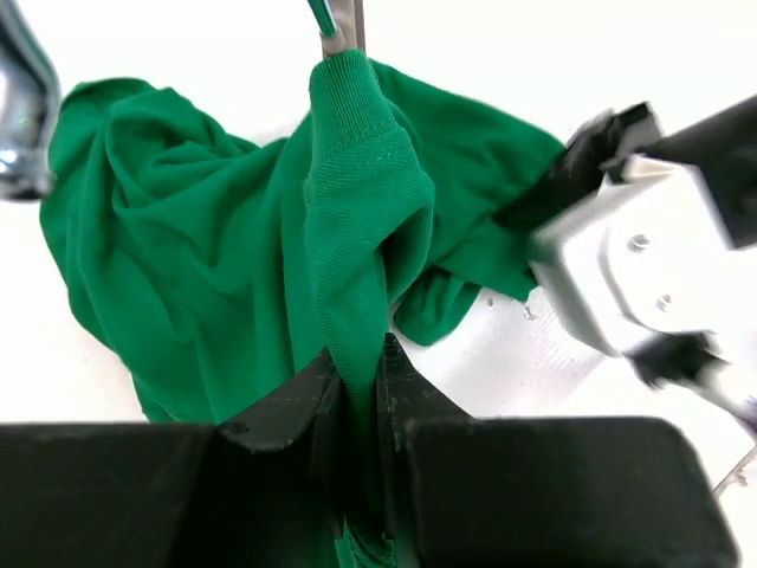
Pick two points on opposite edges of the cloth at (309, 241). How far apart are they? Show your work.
Physical size ≈ 31.8 cm
Edges: (42, 209), (524, 268)
Apparent size = √((524 − 42)² + (268 − 209)²) = 486 px
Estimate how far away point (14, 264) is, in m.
0.34
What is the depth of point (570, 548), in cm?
2.8
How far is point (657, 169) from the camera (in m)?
0.15
